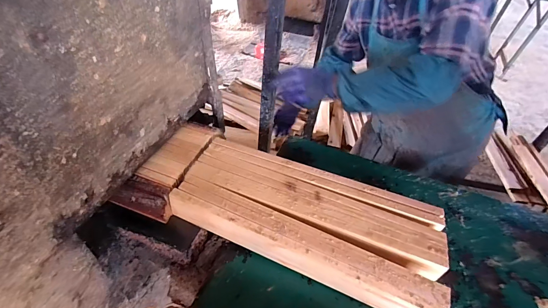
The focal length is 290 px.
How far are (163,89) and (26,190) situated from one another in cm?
29.0

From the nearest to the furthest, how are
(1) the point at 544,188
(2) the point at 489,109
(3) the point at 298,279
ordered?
1. (3) the point at 298,279
2. (2) the point at 489,109
3. (1) the point at 544,188

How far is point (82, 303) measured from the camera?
541 mm

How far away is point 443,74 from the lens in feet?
1.970

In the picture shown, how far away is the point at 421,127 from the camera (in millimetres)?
859

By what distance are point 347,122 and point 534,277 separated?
118.7 cm

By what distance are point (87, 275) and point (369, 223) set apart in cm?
54.3

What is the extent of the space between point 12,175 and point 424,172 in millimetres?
975

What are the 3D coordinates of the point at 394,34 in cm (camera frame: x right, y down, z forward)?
(32.1, -32.0, 76.6)

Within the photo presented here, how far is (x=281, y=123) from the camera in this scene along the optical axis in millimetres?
1107

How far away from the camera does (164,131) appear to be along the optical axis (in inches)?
24.49

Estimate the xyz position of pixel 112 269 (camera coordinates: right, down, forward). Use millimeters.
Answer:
(-334, 240, 591)

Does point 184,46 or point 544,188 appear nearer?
point 184,46

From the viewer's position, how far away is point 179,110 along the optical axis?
65.6 centimetres

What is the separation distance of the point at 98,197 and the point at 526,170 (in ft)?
6.715

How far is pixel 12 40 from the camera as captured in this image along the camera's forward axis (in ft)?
1.026

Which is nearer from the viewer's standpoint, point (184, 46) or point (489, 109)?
point (184, 46)

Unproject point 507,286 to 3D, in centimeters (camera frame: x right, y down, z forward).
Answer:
(46.3, 26.2, 56.8)

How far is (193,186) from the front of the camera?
1.905ft

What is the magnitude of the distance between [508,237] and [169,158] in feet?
2.574

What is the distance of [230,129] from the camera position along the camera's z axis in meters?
1.227

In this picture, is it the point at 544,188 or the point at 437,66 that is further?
the point at 544,188

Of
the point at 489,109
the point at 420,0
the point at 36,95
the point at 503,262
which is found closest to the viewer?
the point at 36,95
